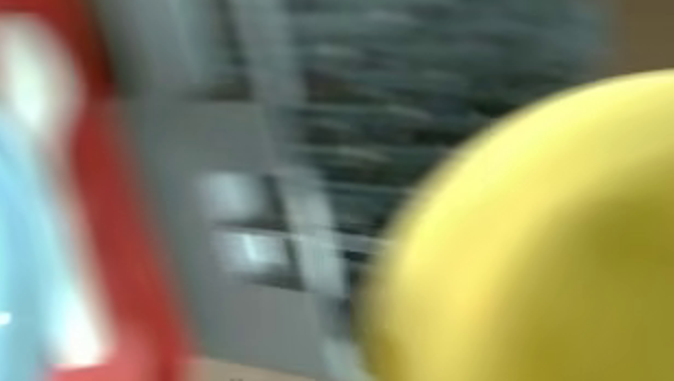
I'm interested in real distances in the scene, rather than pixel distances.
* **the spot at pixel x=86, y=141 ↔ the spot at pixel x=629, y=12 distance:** 647 mm.
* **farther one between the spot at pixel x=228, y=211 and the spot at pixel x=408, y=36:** The spot at pixel x=408, y=36.
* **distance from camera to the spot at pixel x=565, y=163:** 139 mm.
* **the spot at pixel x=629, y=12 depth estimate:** 767 mm.
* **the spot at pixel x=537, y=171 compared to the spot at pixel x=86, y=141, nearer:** The spot at pixel x=537, y=171.
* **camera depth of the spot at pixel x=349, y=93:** 460 mm.
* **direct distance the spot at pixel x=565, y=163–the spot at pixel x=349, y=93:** 328 mm.
